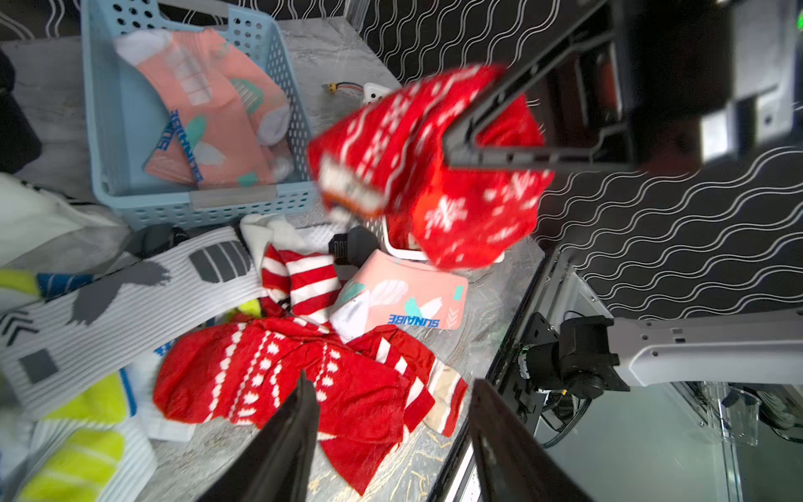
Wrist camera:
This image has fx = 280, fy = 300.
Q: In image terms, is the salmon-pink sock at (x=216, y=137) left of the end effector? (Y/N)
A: Y
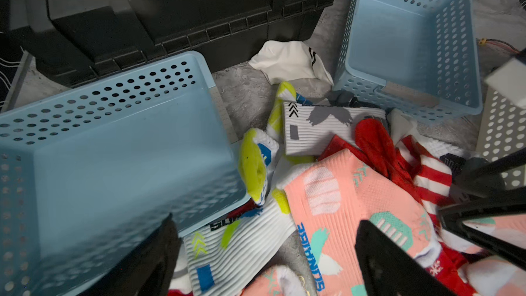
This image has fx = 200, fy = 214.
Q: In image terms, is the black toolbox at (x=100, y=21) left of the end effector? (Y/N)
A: Y
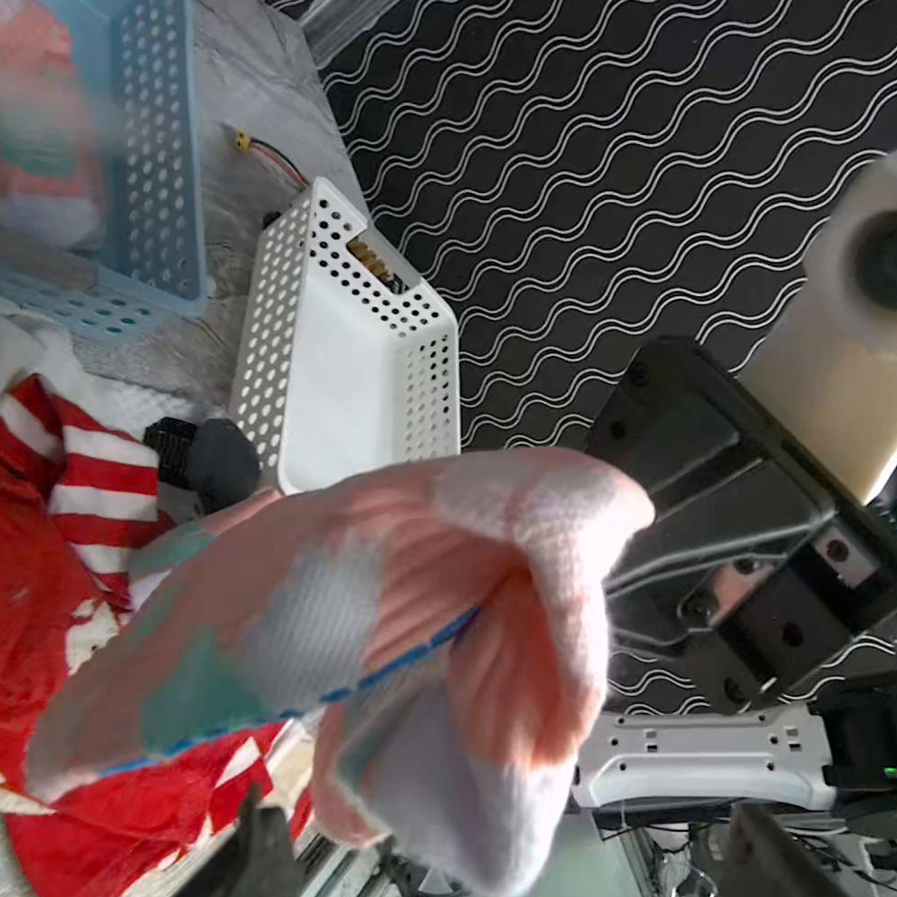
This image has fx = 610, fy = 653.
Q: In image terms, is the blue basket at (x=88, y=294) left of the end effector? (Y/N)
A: Y
